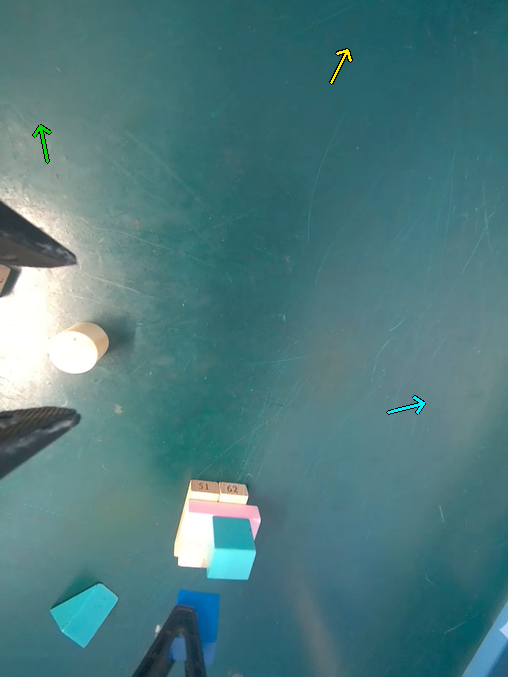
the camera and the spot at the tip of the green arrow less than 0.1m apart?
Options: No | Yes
No
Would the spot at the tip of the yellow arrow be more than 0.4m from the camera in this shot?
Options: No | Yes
No
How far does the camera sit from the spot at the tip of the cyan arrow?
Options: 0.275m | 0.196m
0.275m
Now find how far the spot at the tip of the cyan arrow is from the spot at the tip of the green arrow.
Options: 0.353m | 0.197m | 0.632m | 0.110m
0.353m
